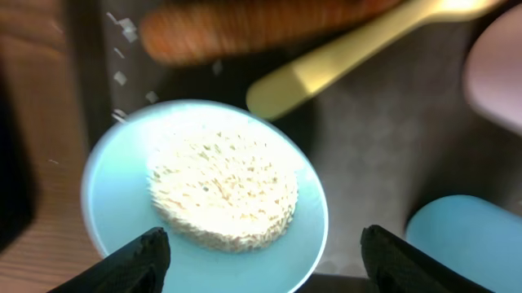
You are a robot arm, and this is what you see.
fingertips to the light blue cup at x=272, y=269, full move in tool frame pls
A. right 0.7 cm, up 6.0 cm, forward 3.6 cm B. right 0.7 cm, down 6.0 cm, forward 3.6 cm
B
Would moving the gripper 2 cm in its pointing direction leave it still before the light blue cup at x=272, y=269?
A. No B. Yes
B
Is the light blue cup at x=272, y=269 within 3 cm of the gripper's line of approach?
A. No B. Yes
A
